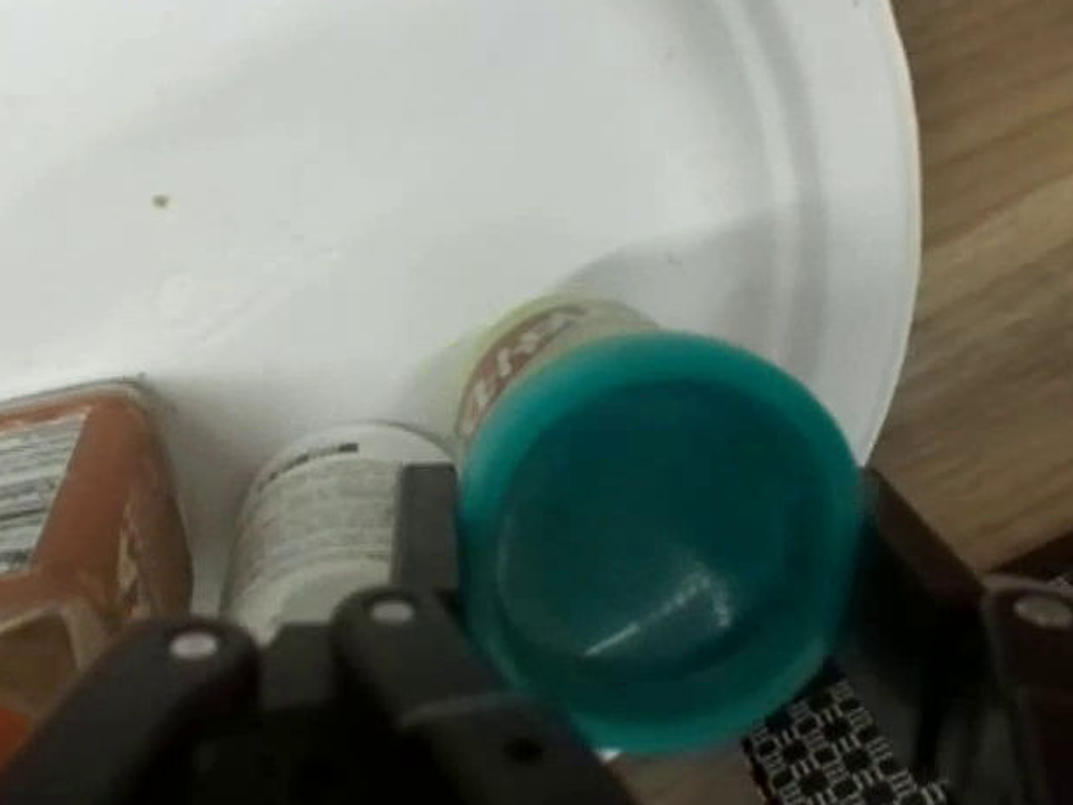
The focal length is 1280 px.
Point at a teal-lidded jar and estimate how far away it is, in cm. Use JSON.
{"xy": [655, 459], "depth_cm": 15.8}
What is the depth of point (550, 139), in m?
0.21
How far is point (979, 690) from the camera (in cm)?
11.9
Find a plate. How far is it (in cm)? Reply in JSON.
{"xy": [165, 56], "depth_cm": 20.7}
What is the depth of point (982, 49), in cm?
21.5
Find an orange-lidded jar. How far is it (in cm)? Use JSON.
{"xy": [9, 555], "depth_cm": 16.7}
